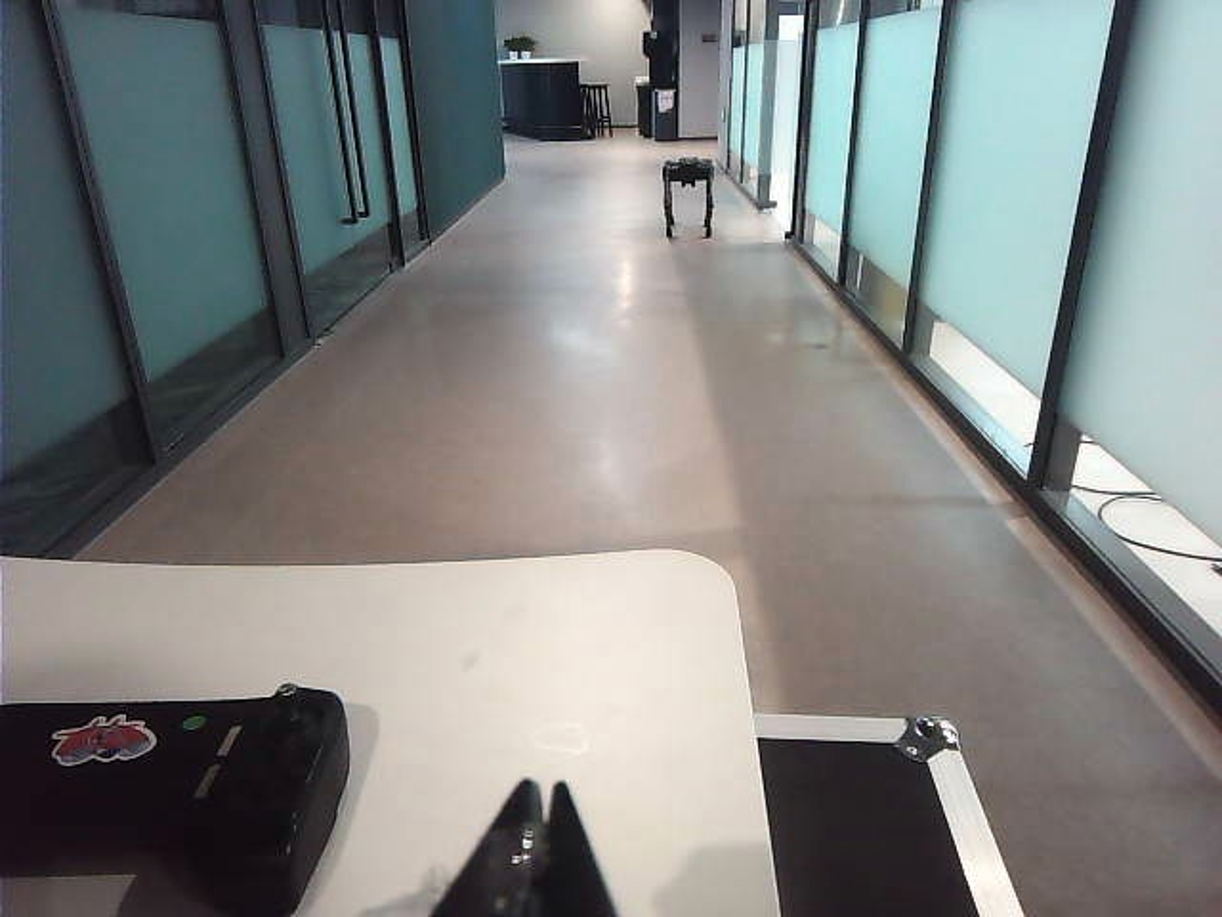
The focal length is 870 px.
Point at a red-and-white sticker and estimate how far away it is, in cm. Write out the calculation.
Pixel: (104, 740)
Opposite edges: (57, 744), (154, 734)
Size in pixels = sqrt((154 - 57)^2 + (744 - 734)^2) = 98 px
Physical size: about 4.3 cm
Depth = focal length * physical size / size in pixels = 870 * 4.3 / 98 = 38.2 cm
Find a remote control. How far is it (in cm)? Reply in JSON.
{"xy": [214, 788], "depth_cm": 38.0}
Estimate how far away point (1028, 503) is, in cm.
210.6
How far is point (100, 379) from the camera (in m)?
2.111
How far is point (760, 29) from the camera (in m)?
5.481
